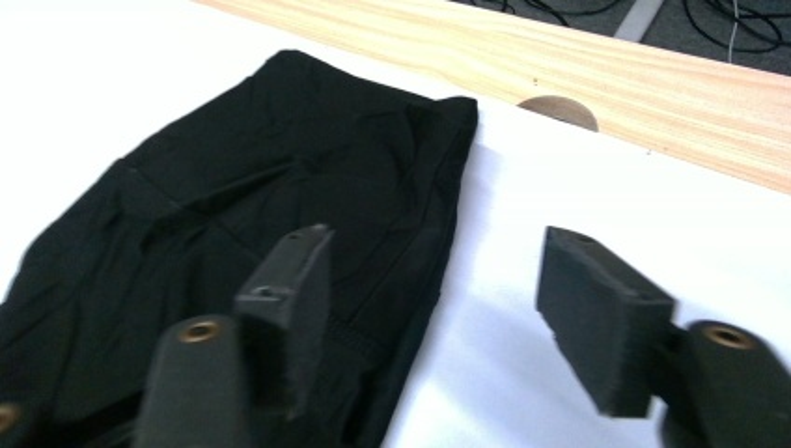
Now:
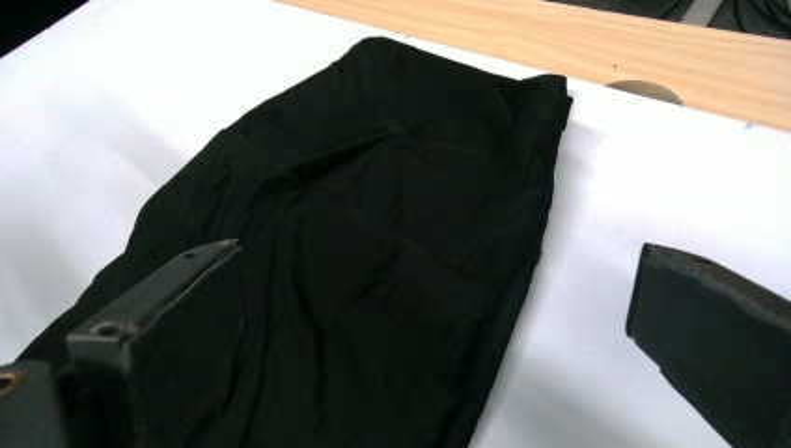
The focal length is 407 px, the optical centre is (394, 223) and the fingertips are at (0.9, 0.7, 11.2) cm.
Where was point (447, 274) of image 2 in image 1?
[336, 325]
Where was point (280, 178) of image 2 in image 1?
[174, 216]
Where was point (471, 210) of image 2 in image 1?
[368, 251]
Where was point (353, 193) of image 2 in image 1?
[251, 231]
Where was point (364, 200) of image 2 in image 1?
[262, 240]
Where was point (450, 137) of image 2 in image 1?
[356, 166]
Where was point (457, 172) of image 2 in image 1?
[358, 208]
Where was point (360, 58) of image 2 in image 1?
[273, 75]
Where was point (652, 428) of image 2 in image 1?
out of view
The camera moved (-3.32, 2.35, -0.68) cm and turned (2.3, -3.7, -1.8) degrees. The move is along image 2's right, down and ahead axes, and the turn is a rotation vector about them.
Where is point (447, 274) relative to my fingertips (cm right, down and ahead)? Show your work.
Same point in image 1: (336, 325)
Lens distortion: small
Without the rotation = (336, 325) rotated by (-2.3, 3.7, 1.8) degrees = (359, 340)
Shift in x = 359 - 447 = -88 px
Pixels from centre = 359 - 394 = -35 px
Depth = (focal length × move right - pixels from centre × move ahead) / shift = (407 × (-3.32) - (-35) × (-0.68)) / (-88) = (-1351.24 - 23.8) / (-88) = -1375.04 / (-88) = 15.6 cm
Right of the camera = (x - centre x) × depth / focal length = (447 - 394) × 15.6 / 407 = 2.0 cm
Down from the camera = (y - centre y) × depth / focal length = (274 - 223) × 15.6 / 407 = 2.0 cm
Offset = (right, down, depth) - fingertips = (2.0, 2.0, 15.6) - (0.9, 0.7, 11.2) = (1.1, 1.3, 4.4) cm
Between the fingers? no
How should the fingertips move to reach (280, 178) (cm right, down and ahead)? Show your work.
Same point in image 1: (174, 216)
Lens distortion: small
Without the rotation = (174, 216) rotated by (-2.3, 3.7, 1.8) degrees = (207, 226)
Shift in x = 207 - 280 = -73 px
Pixels from centre = 207 - 394 = -187 px
Depth = (focal length × move right - pixels from centre × move ahead) / shift = (407 × (-3.32) - (-187) × (-0.68)) / (-73) = (-1351.24 - 127.16) / (-73) = -1478.4 / (-73) = 20.3 cm
Right of the camera = (x - centre x) × depth / focal length = (280 - 394) × 20.3 / 407 = -5.7 cm
Down from the camera = (y - centre y) × depth / focal length = (178 - 223) × 20.3 / 407 = -2.2 cm
Offset = (right, down, depth) - fingertips = (-5.7, -2.2, 20.3) - (0.9, 0.7, 11.2) = (-6.6, -2.9, 9.1) cm
Between the fingers? no
